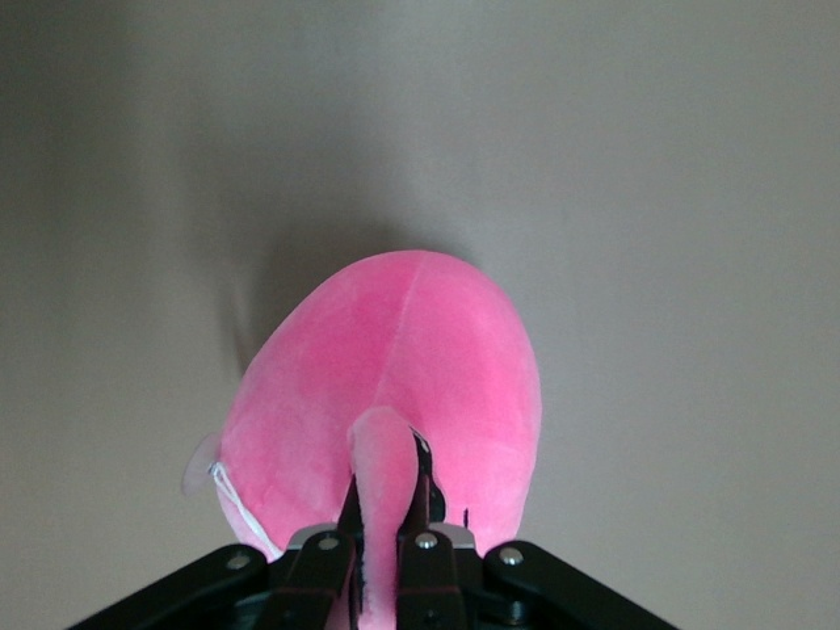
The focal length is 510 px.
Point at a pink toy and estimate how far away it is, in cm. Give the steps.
Location: (407, 340)
Opposite edges: (268, 341), (520, 519)
Span in pixels = √((520 - 268)² + (519 - 341)²) = 309 px
True span ≈ 12.6 cm
Depth = focal length × true span / span in pixels = 510 × 12.6 / 309 = 20.8 cm
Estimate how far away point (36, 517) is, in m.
0.33
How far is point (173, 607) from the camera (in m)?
0.10
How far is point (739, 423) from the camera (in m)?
0.35
